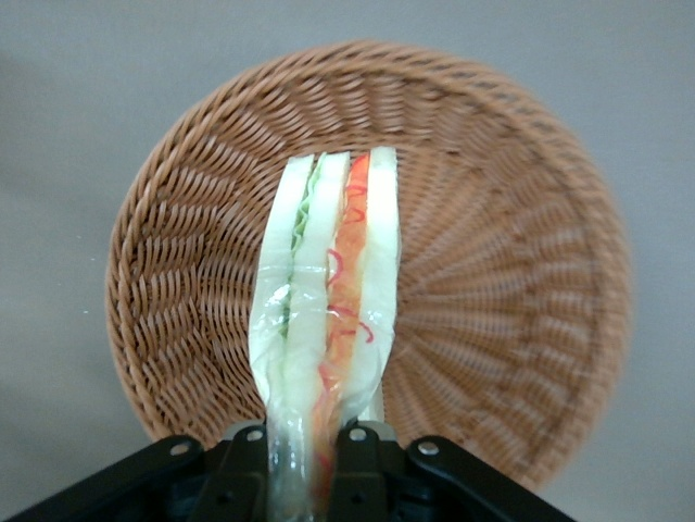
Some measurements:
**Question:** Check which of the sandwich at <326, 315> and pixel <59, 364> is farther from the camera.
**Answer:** Pixel <59, 364>.

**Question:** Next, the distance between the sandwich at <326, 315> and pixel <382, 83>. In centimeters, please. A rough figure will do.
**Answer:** Approx. 14 centimeters.

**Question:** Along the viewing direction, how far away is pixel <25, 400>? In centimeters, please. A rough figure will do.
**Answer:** Approx. 31 centimeters.

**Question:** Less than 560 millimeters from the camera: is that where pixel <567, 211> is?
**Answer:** Yep.

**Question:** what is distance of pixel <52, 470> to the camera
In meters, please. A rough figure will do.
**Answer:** Approx. 0.32 meters.

